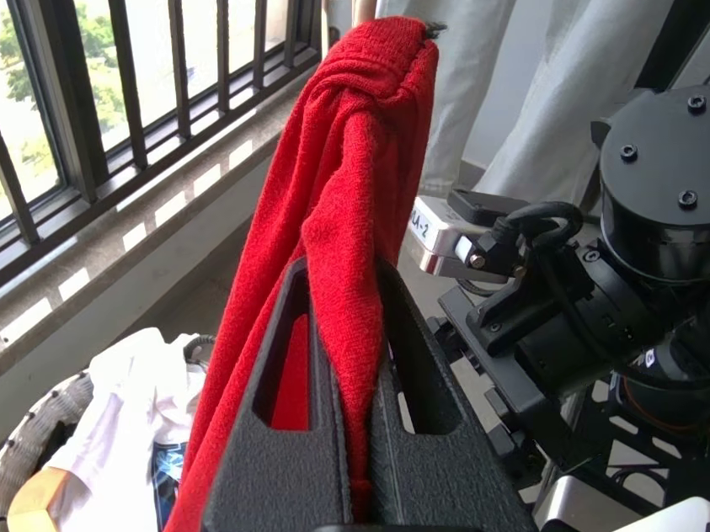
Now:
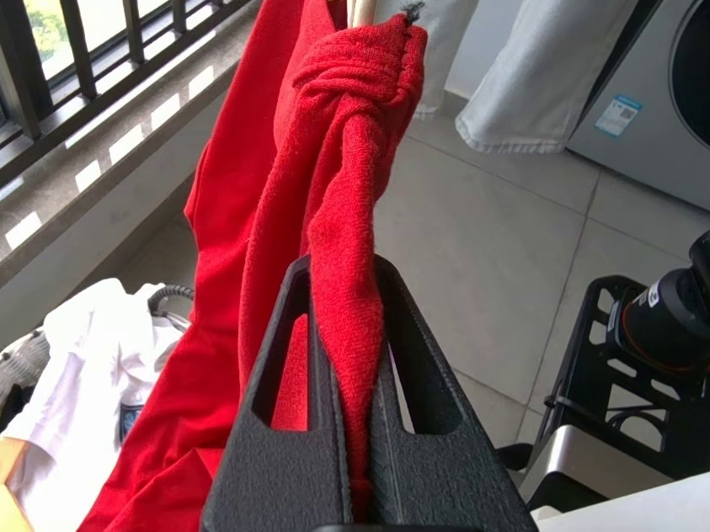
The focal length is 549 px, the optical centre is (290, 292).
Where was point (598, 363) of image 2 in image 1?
[600, 419]
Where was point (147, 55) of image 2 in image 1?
[194, 131]
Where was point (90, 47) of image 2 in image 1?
[144, 123]
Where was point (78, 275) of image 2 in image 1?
[122, 325]
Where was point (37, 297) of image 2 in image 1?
[84, 343]
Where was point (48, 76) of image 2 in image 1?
[106, 148]
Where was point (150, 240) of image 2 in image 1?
[187, 296]
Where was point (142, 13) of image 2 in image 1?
[191, 95]
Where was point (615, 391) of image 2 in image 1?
[616, 447]
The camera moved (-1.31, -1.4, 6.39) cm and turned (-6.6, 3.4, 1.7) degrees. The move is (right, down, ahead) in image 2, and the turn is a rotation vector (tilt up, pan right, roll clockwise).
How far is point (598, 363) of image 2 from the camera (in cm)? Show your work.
Match in image 1: (600, 419)
Lens distortion: small
Without the rotation = (600, 419) rotated by (6.6, -3.4, -1.7) degrees = (556, 343)
Disparity in x = 556 - 598 = -42 px
Pixels from centre = 556 - 290 = 266 px
Depth = (focal length · move right - pixels from centre · move ahead) / disparity = (549 · (-1.31) - 266 · 6.39) / (-42) = (-719.19 - 1699.74) / (-42) = -2418.93 / (-42) = 57.6 cm
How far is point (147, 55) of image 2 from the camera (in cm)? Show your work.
Match in image 1: (194, 131)
Lens distortion: small
Without the rotation = (194, 131) rotated by (6.6, -3.4, -1.7) degrees = (149, 61)
Disparity in y = 61 - 55 = 6 px, too small to triangulate
Estimated depth ≈ 101.7 cm
